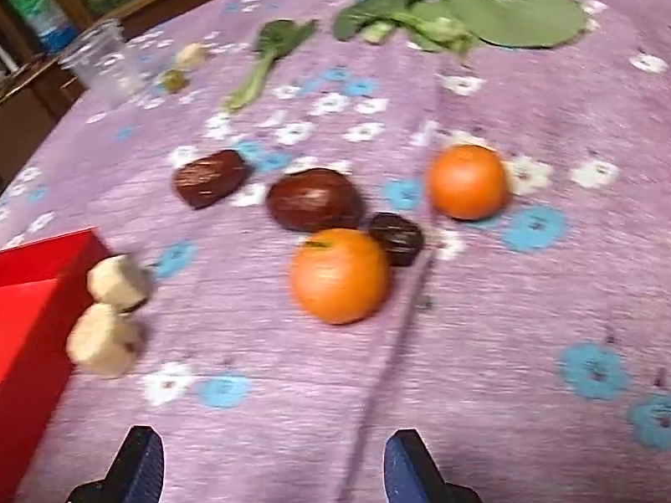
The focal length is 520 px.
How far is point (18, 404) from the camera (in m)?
0.222
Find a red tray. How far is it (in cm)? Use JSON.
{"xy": [34, 289], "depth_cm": 33.0}
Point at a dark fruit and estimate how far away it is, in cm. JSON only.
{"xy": [309, 202], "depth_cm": 21.8}
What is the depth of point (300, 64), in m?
0.367
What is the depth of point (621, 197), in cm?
16.9
